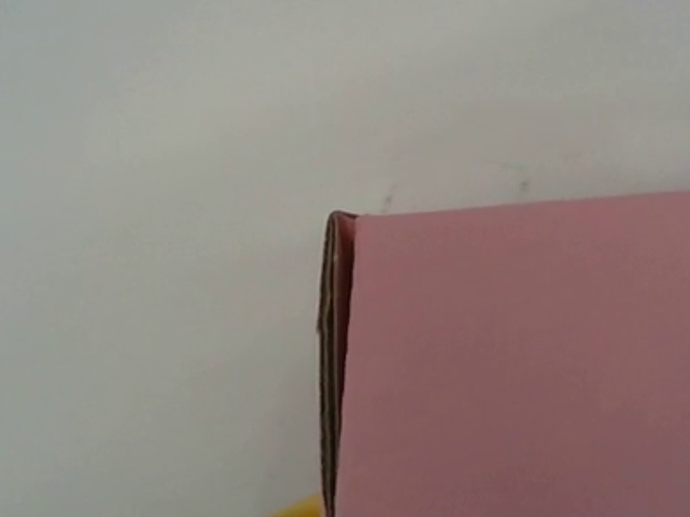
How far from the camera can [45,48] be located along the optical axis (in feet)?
0.989

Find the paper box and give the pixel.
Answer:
(641, 396)

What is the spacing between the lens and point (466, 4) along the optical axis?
0.816 ft

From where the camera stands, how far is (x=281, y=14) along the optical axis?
0.273m

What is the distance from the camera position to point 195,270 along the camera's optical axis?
0.213 metres

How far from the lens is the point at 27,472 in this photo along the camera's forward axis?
0.190 metres

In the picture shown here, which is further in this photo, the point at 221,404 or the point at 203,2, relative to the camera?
the point at 203,2

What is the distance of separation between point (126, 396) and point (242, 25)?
0.506 ft

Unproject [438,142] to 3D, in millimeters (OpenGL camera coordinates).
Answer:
(30, 36, -216)

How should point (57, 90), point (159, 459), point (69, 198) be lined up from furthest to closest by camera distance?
1. point (57, 90)
2. point (69, 198)
3. point (159, 459)

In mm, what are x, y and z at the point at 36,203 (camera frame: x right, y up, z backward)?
(-108, 19, -248)

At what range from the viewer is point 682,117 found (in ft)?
0.647

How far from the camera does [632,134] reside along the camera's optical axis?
0.650 feet

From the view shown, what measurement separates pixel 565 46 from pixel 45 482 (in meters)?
0.203

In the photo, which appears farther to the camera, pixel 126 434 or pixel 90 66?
pixel 90 66

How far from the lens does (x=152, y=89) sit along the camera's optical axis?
0.268m

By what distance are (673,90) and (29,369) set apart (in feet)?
0.688

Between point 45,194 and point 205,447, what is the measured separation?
4.78 inches
